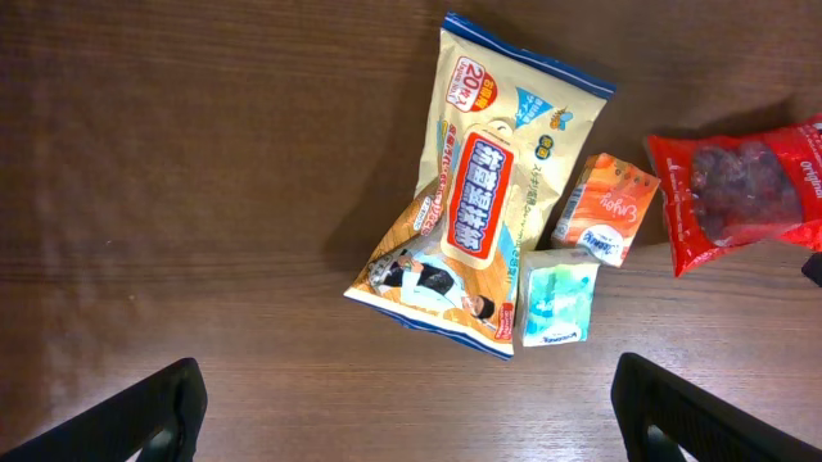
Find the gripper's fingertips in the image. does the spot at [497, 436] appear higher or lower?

In the image, the spot at [497, 436] appears lower than the gripper's fingertips.

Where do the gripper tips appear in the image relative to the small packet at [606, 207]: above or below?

The gripper tips appear below the small packet at [606, 207] in the image.

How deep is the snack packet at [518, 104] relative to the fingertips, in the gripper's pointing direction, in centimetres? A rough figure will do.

I'd say 24cm.

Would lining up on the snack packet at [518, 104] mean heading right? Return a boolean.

true

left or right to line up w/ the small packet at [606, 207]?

Pretty sure it's right.

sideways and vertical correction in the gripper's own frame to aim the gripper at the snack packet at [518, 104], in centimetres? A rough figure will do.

It's 8cm to the right and 2cm up in the gripper's frame.

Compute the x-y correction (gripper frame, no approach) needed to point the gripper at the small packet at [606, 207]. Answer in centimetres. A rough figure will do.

To line the gripper up with the small packet at [606, 207] in its own frame, it should move 15cm to the right and 5cm down.

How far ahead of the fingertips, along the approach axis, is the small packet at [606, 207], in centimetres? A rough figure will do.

It's 22cm.

